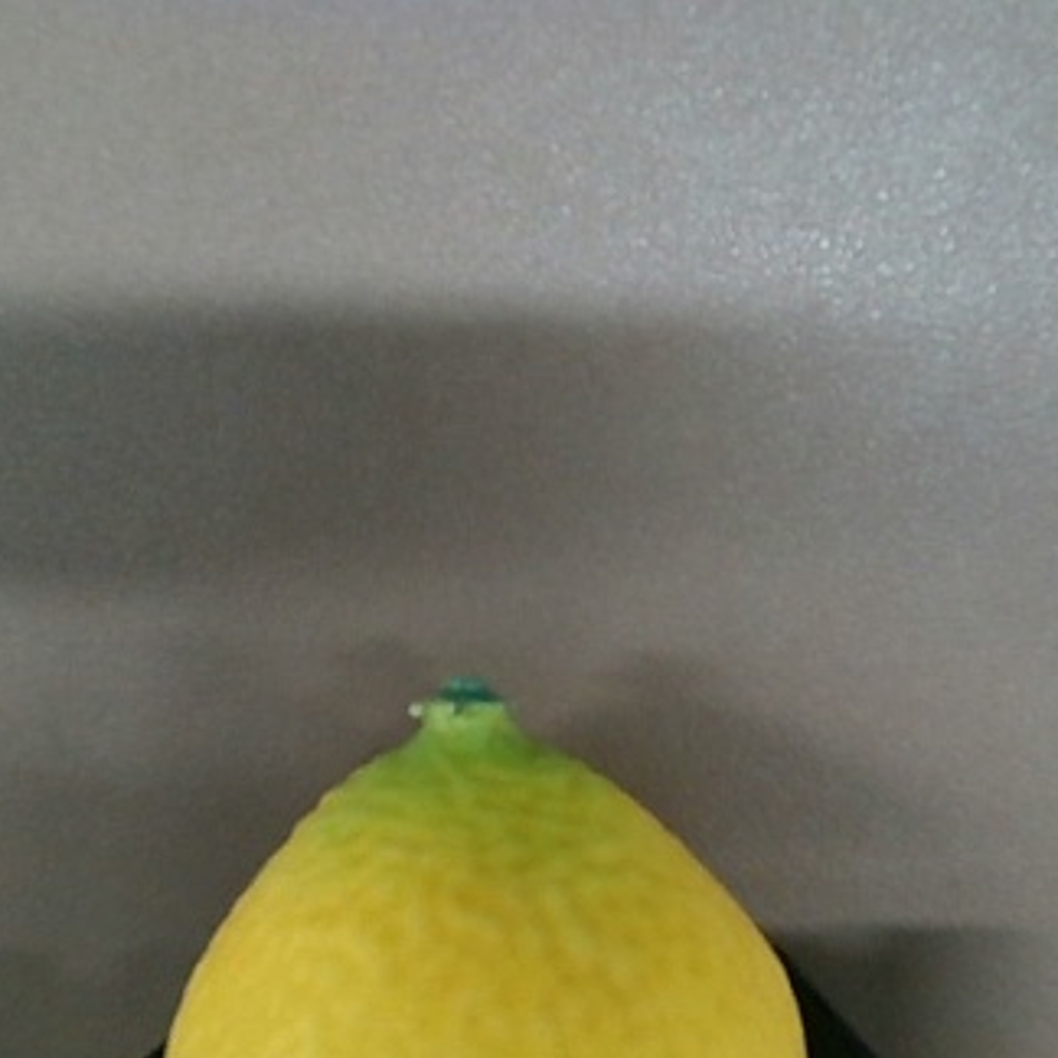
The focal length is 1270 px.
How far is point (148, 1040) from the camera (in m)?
0.15
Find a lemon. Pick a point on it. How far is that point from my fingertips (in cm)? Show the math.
Where the fingertips would meet: at (532, 984), depth ≈ 16.4 cm
Lemon: at (488, 1040), depth ≈ 8.9 cm
Ahead = object depth − fingertip depth = 8.9 − 16.4 = -7.5 cm
Right of the fingertips ≈ 0.2 cm
Down from the fingertips ≈ -2.3 cm
Total distance = √(ahead² + right² + down²) = √((-7.5)² + 0.2² + (-2.3)²) = 7.8 cm
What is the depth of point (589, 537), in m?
0.14
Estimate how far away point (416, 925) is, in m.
0.10
